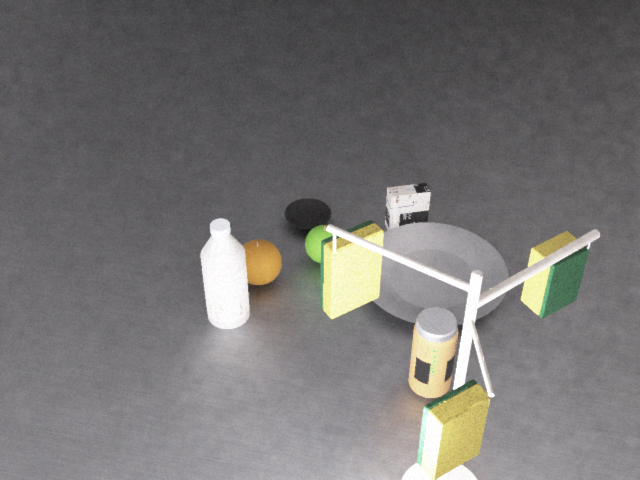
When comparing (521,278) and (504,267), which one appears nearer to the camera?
(521,278)

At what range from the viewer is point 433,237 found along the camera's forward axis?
158.4 centimetres

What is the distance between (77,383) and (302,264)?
42.9 cm

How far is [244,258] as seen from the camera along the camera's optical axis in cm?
137.0

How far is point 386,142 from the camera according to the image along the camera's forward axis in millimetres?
1818

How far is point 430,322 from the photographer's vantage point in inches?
49.49

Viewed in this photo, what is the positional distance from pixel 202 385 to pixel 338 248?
0.452 meters

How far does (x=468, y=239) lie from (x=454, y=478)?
49.2cm

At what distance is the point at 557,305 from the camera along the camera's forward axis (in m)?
1.073

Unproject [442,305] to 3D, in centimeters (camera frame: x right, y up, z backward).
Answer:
(20.3, -10.8, -147.0)

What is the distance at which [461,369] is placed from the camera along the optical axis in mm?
1018

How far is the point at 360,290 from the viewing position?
1.069 meters

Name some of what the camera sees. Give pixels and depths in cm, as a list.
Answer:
- sponge (452, 429): 89.2 cm
- jar (433, 352): 125.7 cm

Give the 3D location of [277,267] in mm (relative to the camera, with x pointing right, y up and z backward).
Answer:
(-71, -46, -1481)

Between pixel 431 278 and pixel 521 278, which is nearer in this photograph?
pixel 521 278

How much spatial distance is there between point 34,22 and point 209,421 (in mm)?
1318

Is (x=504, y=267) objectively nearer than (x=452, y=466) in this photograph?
No

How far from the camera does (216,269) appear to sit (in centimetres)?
134.8
